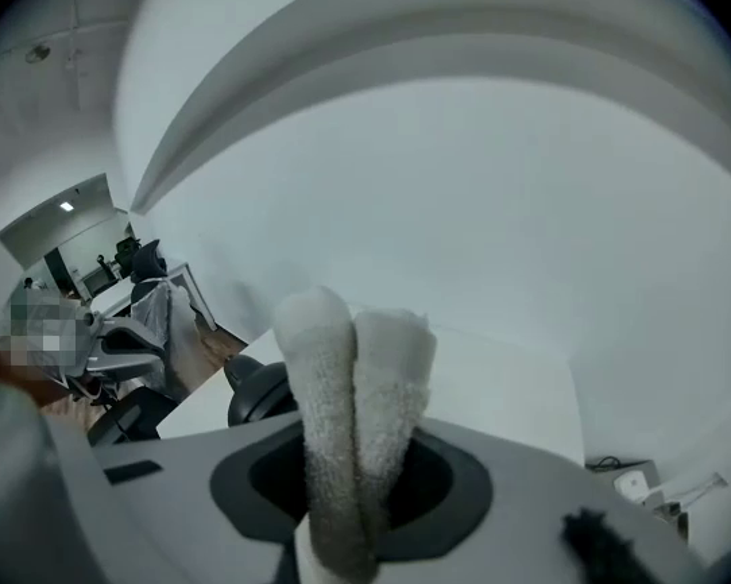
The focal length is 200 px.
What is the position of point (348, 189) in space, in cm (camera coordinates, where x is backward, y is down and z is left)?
(-45.5, -24.3, 3.8)

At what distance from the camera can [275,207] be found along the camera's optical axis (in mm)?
597

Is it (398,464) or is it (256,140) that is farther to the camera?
(256,140)

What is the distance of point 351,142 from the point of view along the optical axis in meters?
0.39

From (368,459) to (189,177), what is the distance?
1.37 metres

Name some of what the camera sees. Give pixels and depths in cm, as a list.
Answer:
- kettle (260, 391): 14.2 cm
- cloth (356, 406): 7.1 cm

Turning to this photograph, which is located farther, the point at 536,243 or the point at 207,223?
the point at 207,223

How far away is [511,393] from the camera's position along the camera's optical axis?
0.33 meters

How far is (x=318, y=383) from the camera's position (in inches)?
2.81

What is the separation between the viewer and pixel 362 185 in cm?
43.5

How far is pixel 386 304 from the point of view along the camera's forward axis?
56.4 cm

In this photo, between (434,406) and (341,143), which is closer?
(434,406)

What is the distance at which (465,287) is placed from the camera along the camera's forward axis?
429mm

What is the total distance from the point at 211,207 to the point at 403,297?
98.5 cm

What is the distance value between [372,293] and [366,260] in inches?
3.77

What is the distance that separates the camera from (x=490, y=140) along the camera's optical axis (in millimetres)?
278

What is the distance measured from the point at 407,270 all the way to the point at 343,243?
7.40 inches

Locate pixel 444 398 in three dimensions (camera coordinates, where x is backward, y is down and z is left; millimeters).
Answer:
(-344, 200, -152)
